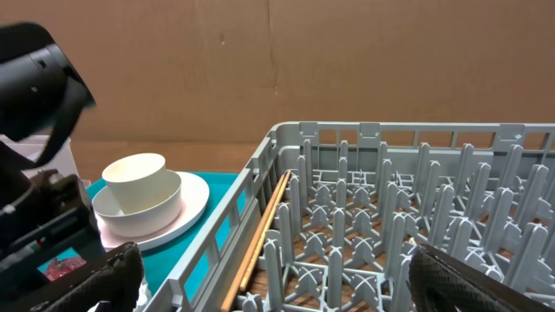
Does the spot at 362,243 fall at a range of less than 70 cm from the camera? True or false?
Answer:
True.
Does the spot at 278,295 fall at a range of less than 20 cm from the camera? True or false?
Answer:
False.
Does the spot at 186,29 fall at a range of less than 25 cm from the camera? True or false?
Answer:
False.
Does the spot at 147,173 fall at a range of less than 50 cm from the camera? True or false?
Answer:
True.
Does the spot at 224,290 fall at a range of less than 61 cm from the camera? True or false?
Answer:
True.
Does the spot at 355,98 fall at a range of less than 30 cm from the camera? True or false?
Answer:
False.
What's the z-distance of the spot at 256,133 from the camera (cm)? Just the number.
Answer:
65.0
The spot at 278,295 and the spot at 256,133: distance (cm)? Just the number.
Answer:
43.7
